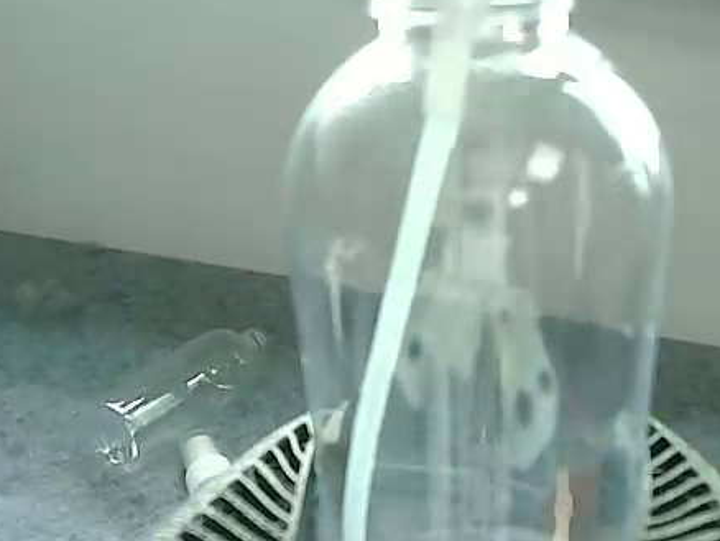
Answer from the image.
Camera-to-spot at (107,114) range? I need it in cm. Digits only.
53.1
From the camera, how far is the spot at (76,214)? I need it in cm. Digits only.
57.5
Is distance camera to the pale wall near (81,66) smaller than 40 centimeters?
nope
